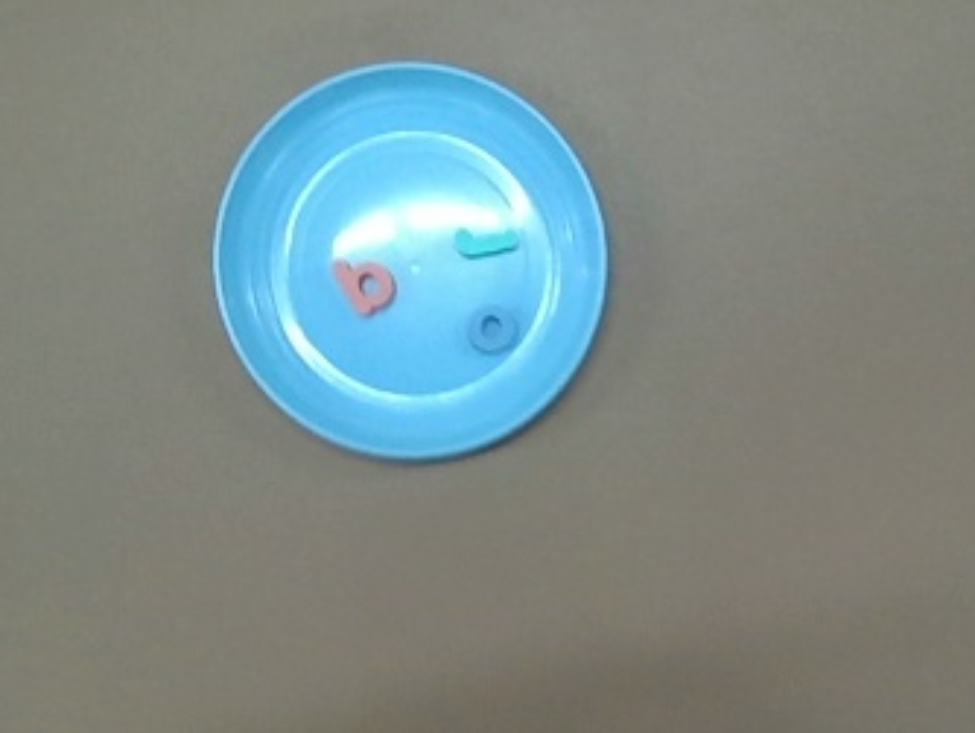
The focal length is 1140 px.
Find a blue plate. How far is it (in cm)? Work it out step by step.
Position in the image: (413, 226)
Opposite edges: (272, 121), (550, 400)
Size in the image = √((550 - 272)² + (400 - 121)²) = 394 px
Real size ≈ 19.9 cm
Depth = focal length × real size / size in the image = 1140 × 19.9 / 394 = 57.6 cm
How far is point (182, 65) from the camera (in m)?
0.582
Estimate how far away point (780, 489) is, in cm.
60.4
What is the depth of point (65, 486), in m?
0.596
